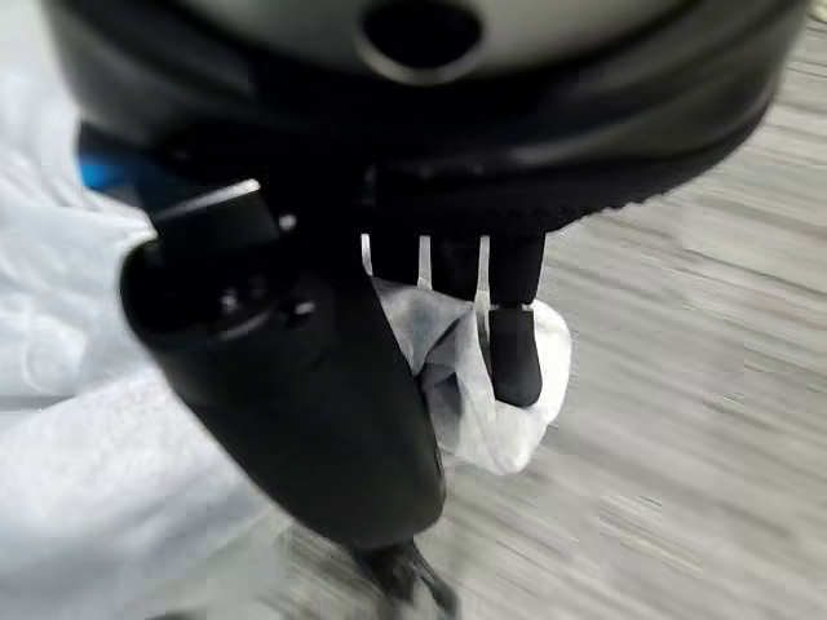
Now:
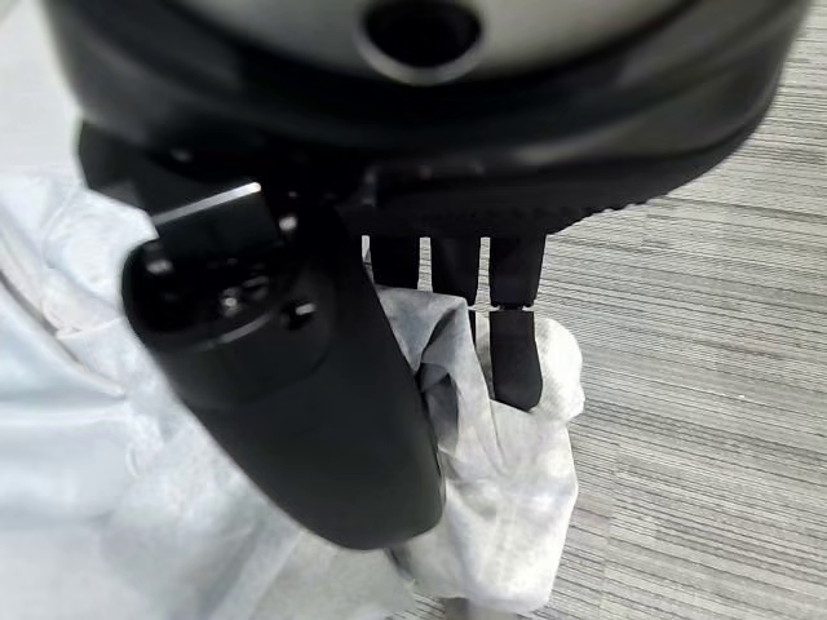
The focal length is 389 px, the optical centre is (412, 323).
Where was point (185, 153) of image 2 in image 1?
on the gripper
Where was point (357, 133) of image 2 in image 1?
on the gripper
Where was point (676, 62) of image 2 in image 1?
on the gripper
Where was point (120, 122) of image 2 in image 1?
on the gripper
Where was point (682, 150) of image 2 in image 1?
on the gripper
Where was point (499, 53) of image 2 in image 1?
on the gripper
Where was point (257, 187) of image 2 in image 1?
on the gripper
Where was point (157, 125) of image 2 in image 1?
on the gripper
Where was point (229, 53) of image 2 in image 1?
on the gripper
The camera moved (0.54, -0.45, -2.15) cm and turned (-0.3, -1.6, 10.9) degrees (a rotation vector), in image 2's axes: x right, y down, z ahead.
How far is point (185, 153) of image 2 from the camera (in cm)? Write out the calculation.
Same point in image 1: it moves with the camera, so can't triangulate
Depth by eye ≈ 5.4 cm
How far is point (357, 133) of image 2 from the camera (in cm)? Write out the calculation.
Same point in image 1: it moves with the camera, so can't triangulate
Depth by eye ≈ 5.1 cm
